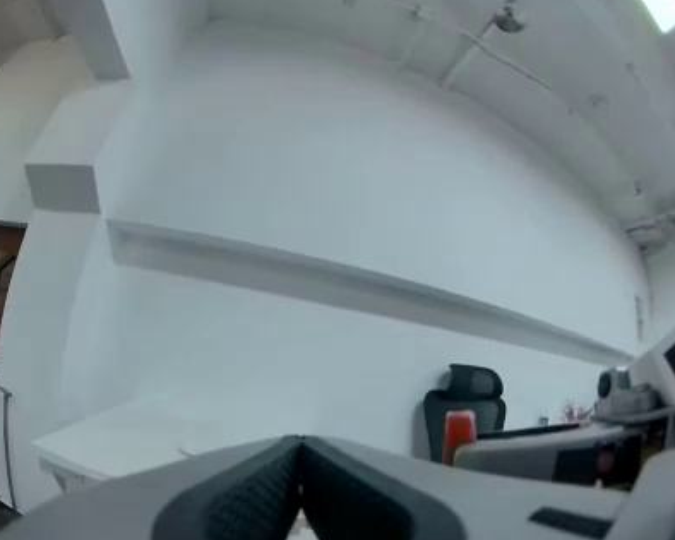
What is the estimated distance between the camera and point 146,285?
934mm

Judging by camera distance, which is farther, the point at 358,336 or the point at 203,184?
the point at 358,336

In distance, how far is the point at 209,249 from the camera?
1.062 m

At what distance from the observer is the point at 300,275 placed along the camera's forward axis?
115.4 centimetres

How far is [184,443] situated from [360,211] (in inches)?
43.52

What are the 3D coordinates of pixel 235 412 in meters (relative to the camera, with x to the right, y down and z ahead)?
(-0.414, 0.582, 0.905)

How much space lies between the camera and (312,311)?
1125mm

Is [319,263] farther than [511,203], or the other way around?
[511,203]

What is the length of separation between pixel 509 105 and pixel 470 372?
6.656ft

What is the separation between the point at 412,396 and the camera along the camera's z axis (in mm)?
1161

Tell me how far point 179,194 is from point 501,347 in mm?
1867

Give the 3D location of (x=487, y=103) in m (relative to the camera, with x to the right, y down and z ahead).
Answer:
(1.189, -1.329, 1.799)

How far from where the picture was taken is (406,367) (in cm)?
119.1

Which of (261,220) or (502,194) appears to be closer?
(261,220)

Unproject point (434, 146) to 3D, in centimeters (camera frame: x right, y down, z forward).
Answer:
(56.4, -72.1, 144.3)

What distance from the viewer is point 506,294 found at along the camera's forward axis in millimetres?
1313

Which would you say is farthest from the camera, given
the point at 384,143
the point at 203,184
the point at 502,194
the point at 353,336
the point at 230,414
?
the point at 502,194

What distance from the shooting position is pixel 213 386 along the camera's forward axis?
0.909 meters

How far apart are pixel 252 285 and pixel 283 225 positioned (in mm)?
292

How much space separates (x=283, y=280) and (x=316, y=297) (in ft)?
0.540

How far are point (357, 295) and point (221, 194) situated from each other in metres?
0.742

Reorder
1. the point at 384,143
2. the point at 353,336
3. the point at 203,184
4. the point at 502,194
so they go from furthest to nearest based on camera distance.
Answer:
the point at 502,194 → the point at 384,143 → the point at 353,336 → the point at 203,184

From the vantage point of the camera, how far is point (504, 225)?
1.455 metres
